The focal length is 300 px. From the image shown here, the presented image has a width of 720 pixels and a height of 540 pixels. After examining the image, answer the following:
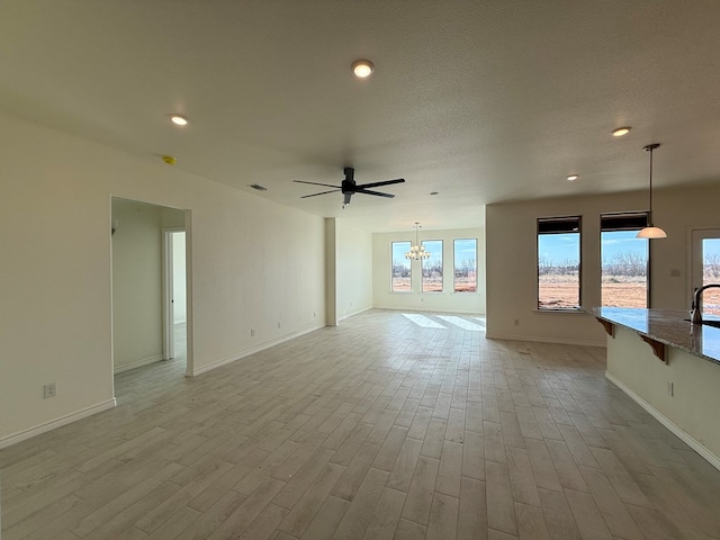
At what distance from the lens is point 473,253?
971cm

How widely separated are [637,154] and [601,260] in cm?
271

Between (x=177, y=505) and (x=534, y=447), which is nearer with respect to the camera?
(x=177, y=505)

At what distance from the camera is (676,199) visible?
5.09m

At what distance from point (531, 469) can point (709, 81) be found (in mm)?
2998

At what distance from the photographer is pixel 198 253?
4207 mm

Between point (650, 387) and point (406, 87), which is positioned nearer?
point (406, 87)

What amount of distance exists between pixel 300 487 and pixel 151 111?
309 centimetres

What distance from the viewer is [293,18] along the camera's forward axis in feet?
5.19

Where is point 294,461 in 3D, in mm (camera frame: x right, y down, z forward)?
(-497, 1449, 2289)

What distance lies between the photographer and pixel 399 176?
4242 millimetres

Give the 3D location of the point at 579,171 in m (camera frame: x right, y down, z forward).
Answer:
(3.02, -1.35, 4.16)

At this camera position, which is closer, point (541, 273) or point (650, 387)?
point (650, 387)

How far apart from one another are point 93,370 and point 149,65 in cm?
292

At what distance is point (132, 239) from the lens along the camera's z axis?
4520mm

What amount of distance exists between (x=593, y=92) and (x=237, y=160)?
3460mm

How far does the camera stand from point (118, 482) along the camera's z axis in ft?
6.82

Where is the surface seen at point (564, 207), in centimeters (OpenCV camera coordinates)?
(388, -119, 575)

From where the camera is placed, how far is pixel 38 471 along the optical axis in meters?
2.19

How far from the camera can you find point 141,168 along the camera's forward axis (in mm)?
3504

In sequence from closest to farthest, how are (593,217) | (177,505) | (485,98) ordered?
1. (177,505)
2. (485,98)
3. (593,217)

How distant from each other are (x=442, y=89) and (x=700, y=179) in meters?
4.98

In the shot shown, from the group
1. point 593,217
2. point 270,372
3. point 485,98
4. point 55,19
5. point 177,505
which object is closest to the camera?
point 55,19
